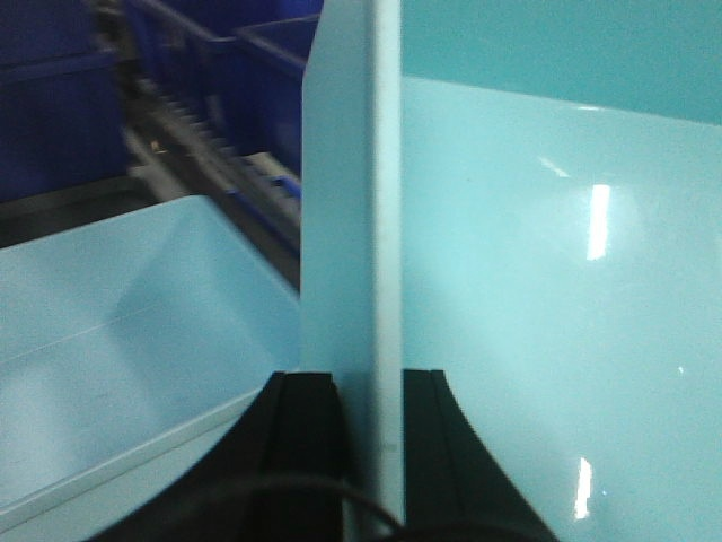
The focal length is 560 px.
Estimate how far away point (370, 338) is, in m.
0.098
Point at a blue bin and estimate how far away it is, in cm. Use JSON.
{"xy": [61, 121], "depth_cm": 69.0}
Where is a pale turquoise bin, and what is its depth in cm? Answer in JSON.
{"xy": [147, 321], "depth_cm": 52.3}
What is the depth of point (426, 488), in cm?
7.4
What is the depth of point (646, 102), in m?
0.221
